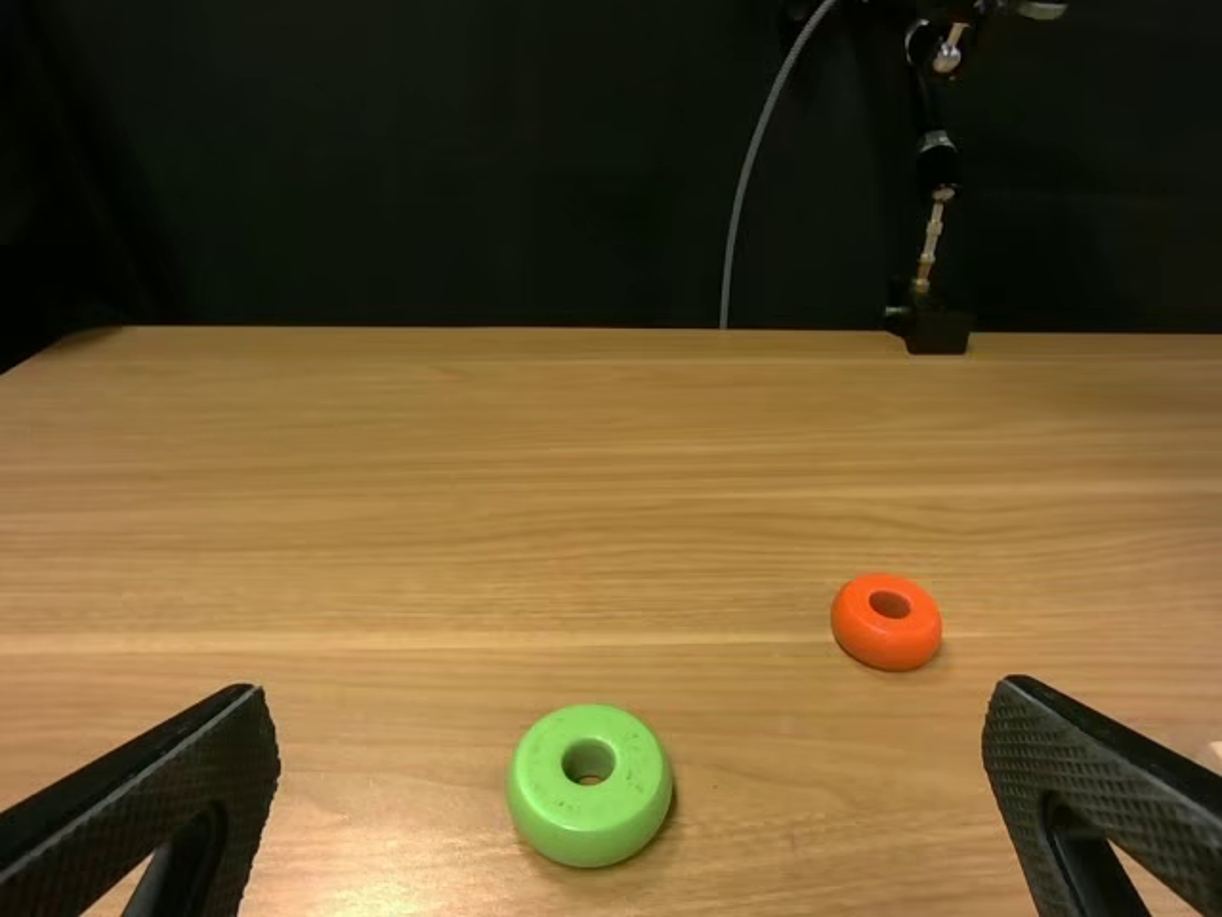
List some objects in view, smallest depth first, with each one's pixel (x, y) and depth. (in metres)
1. green ring: [589, 786]; 0.227 m
2. orange ring: [883, 621]; 0.293 m

